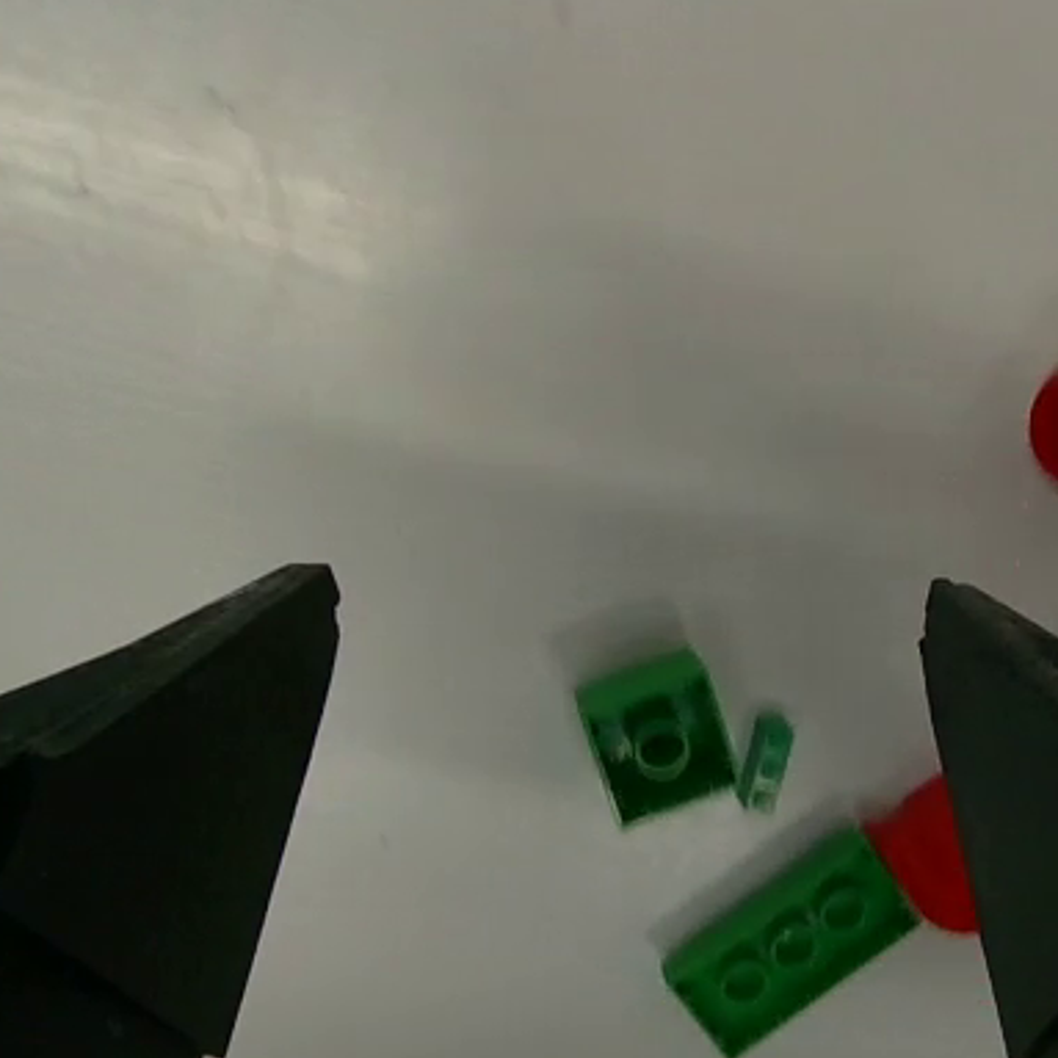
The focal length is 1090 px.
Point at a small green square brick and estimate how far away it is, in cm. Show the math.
Location: (650, 716)
Edge pixels: (634, 666), (680, 804)
Span in the image = √((680 - 634)² + (804 - 666)²) = 145 px
True span ≈ 3.5 cm
Distance = focal length · true span / span in the image = 1090 · 3.5 / 145 = 26.3 cm
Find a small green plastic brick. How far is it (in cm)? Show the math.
Location: (835, 910)
Edge pixels: (694, 1013), (888, 871)
Span in the image = √((888 - 694)² + (1013 - 871)²) = 240 px
True span ≈ 6.3 cm
Distance = focal length · true span / span in the image = 1090 · 6.3 / 240 = 28.6 cm
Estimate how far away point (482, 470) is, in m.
0.26
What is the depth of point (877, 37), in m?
0.26
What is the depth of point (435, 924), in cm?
27.5
